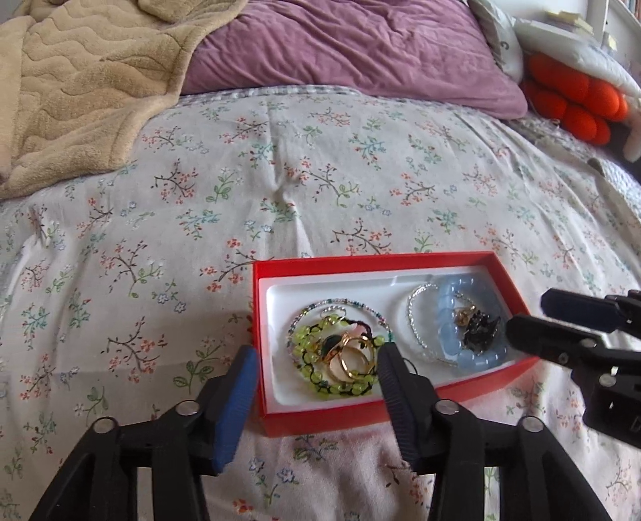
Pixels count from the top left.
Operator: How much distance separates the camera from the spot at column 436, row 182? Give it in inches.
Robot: 13.0
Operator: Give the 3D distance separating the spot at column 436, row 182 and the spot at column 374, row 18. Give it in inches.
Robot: 18.1
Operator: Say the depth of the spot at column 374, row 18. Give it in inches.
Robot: 18.1
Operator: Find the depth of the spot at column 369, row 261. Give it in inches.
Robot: 7.3
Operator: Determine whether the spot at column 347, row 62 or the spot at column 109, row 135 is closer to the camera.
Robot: spot at column 109, row 135
